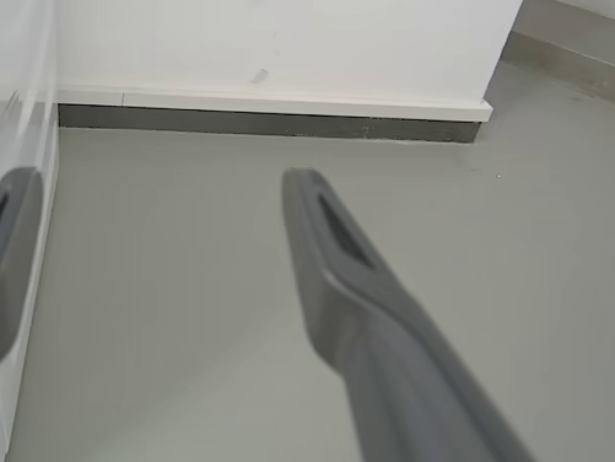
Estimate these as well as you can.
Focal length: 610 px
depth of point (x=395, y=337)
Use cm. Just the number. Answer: 8.5
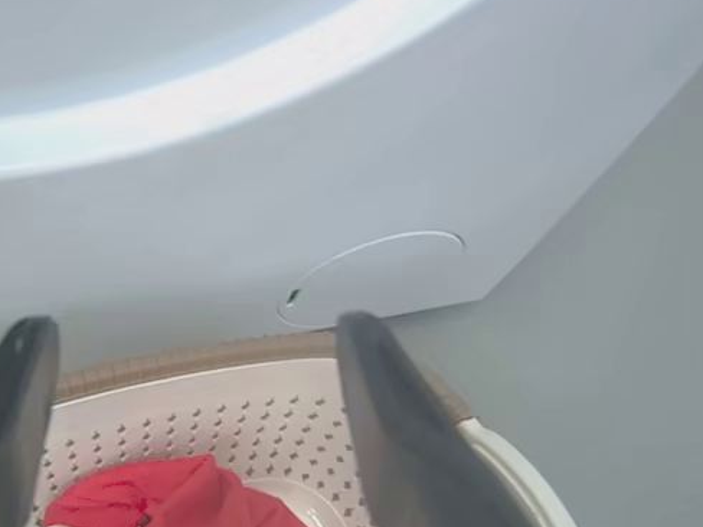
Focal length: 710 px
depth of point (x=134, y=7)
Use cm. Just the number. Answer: 23.3
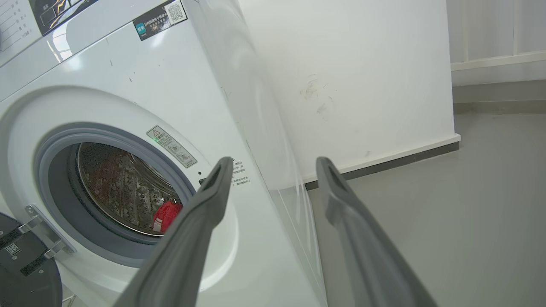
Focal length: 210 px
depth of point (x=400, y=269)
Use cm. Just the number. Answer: 5.9
